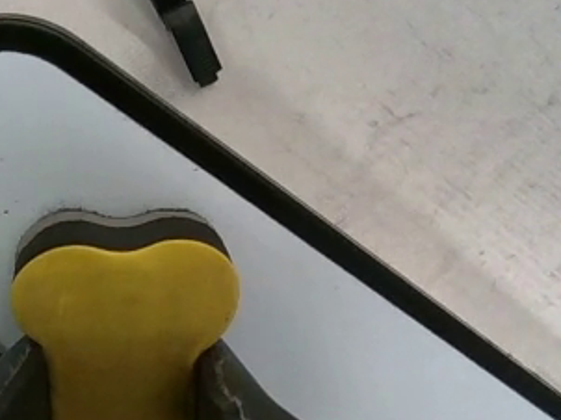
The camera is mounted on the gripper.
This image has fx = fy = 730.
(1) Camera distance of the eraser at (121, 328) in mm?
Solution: 125 mm or so.
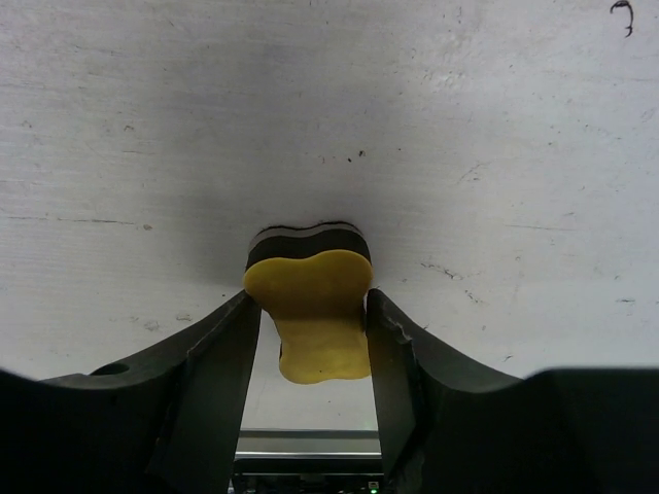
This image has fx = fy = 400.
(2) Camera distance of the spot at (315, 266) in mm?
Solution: 122 mm or so.
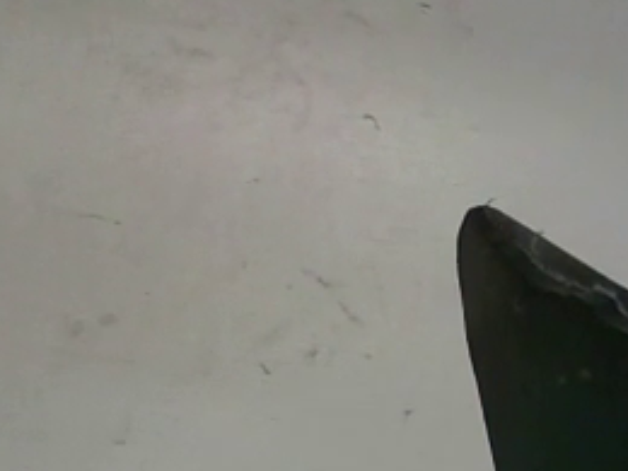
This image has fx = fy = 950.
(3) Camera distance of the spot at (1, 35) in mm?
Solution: 494 mm or so.
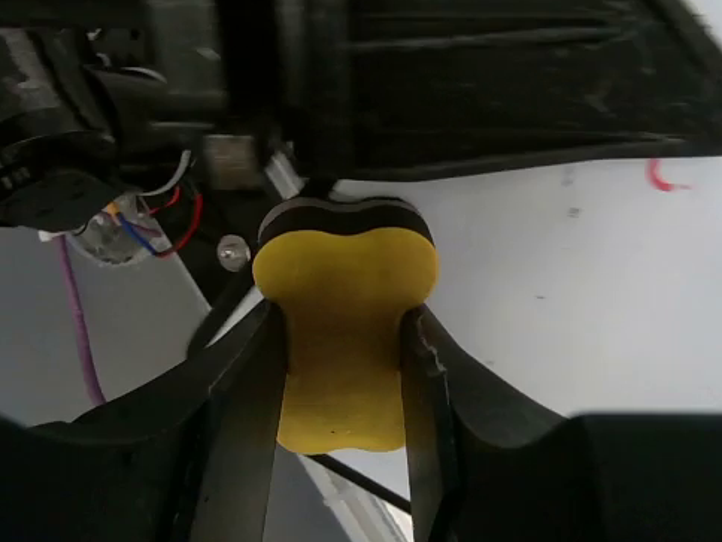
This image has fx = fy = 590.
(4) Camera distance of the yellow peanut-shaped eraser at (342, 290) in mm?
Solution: 128 mm or so.
